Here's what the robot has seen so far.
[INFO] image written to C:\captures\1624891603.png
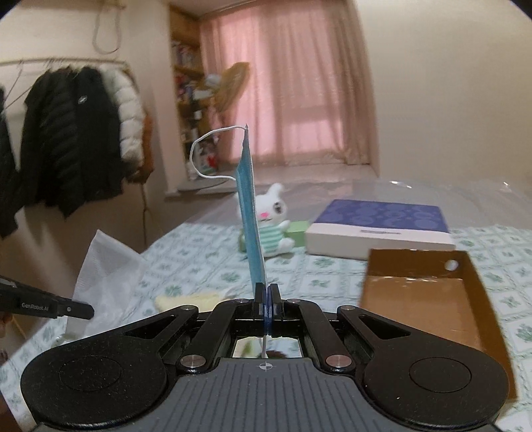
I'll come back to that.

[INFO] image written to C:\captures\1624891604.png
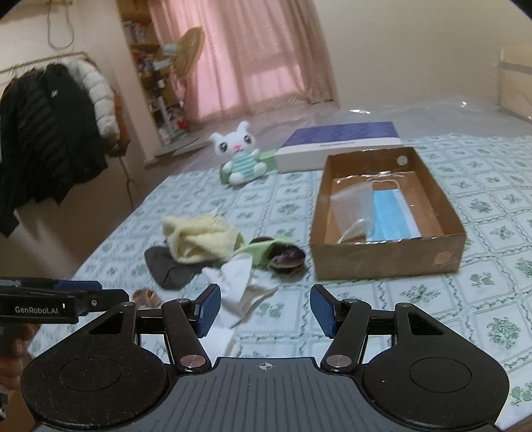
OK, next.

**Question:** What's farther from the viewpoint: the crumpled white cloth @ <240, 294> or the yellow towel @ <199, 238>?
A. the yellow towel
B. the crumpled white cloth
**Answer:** A. the yellow towel

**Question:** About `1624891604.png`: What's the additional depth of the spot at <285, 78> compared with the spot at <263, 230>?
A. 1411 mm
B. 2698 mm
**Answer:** A. 1411 mm

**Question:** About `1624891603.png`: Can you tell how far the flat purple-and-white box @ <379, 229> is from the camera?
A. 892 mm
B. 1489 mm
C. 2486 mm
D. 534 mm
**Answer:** D. 534 mm

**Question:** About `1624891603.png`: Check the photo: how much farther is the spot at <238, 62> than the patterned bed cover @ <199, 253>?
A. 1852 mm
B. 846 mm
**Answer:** B. 846 mm

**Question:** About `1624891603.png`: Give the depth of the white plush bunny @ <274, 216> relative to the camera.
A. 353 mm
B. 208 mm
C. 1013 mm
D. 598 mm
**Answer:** D. 598 mm

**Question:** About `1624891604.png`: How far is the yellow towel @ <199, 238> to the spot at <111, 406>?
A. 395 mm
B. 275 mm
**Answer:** A. 395 mm

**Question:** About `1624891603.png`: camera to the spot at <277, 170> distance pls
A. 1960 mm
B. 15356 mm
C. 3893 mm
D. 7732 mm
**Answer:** A. 1960 mm

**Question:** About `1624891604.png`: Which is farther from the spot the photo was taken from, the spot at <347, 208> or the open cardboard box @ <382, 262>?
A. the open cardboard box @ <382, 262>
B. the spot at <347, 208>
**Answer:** B. the spot at <347, 208>

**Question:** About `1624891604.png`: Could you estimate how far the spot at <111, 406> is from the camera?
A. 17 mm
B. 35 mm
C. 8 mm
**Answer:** B. 35 mm

